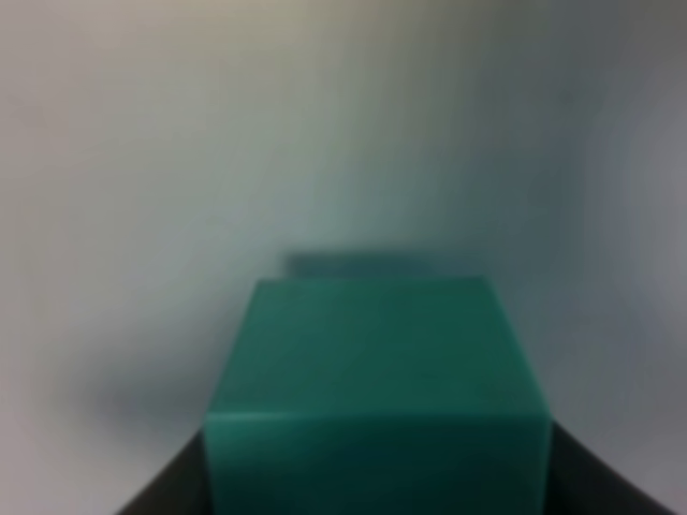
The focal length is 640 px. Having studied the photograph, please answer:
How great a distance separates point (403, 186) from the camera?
109mm

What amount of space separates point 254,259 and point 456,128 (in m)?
0.041

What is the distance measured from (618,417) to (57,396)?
102 millimetres

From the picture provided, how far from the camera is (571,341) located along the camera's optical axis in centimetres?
12.6

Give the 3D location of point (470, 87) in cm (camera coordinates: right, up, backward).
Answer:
(2.0, 2.7, -10.2)

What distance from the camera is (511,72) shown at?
102 millimetres

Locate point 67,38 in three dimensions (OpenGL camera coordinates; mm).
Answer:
(-40, 33, -96)

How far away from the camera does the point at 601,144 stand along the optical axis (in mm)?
108

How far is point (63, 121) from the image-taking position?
0.101m

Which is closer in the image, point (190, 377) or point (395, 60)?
point (395, 60)

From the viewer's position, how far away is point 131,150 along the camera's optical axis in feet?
0.341

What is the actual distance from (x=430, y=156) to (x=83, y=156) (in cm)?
5.6

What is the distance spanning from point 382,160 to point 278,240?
0.075 ft

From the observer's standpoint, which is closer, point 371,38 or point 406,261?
point 371,38

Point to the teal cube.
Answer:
(371, 386)

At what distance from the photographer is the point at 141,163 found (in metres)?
0.105

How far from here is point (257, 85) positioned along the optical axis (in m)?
0.100
